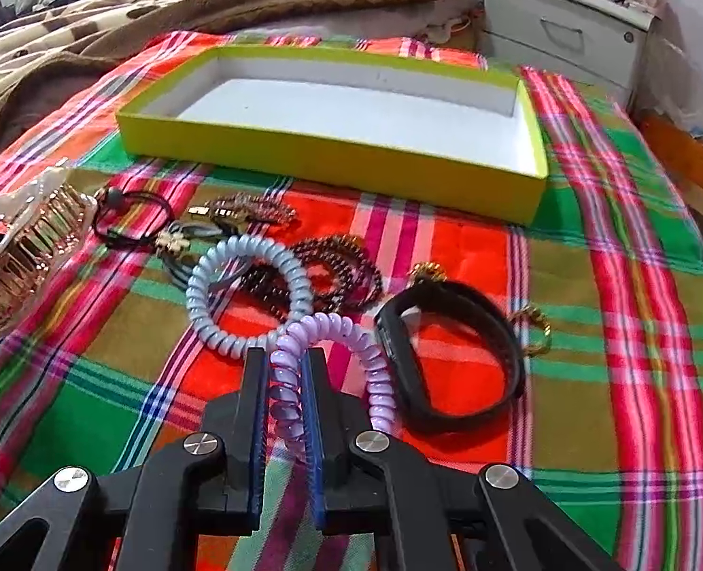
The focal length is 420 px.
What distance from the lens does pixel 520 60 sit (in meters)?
0.809

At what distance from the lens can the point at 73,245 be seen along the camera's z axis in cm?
16.4

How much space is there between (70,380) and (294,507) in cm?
10.7

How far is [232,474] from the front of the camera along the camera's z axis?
6.9cm

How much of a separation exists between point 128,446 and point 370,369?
0.093 m

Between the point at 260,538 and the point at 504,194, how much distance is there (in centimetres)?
19.5

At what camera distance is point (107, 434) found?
0.435 ft

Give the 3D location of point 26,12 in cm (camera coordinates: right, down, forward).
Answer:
(-168.0, -146.7, 136.1)

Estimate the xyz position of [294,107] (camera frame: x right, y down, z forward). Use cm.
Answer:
(-4.2, -13.8, 30.3)

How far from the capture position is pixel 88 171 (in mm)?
241

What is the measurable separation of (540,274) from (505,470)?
153mm

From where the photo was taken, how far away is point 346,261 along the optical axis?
0.196 metres

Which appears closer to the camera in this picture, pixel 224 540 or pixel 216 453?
pixel 216 453

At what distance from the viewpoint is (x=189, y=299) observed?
0.547 ft

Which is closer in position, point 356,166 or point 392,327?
point 392,327

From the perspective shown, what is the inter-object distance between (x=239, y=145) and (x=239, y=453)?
20.1cm

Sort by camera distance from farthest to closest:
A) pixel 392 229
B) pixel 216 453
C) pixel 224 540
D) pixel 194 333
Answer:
pixel 392 229, pixel 194 333, pixel 224 540, pixel 216 453

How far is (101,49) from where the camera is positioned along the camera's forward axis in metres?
0.467

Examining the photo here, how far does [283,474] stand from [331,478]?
70 mm

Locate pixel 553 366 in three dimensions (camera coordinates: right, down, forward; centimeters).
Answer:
(9.0, 3.6, 16.7)

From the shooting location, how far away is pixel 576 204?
0.238 m

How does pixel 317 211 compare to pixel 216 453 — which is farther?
pixel 317 211

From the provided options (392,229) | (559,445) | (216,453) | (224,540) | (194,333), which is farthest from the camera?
(392,229)
